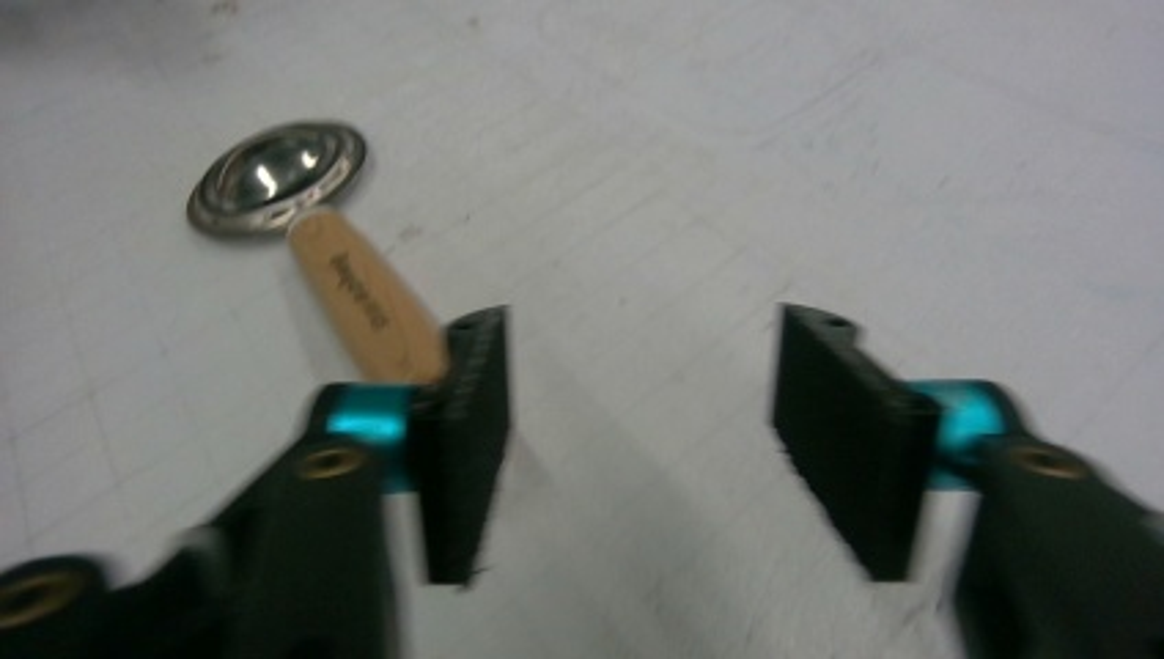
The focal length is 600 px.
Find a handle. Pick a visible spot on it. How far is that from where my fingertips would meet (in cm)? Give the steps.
Where the fingertips would meet: pixel (628, 363), depth ~ 11.2 cm
Handle: pixel (385, 325), depth ~ 16.6 cm
Ahead = object depth - fingertip depth = 16.6 - 11.2 = 5.4 cm
Right of the fingertips ~ -6.3 cm
Down from the fingertips ~ -0.7 cm
Total distance = sqrt(ahead**2 + right**2 + down**2) = sqrt(5.4**2 + (-6.3)**2 + (-0.7)**2) = 8.3 cm
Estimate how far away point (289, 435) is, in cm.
17.5
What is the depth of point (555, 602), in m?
0.142
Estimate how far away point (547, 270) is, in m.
0.201
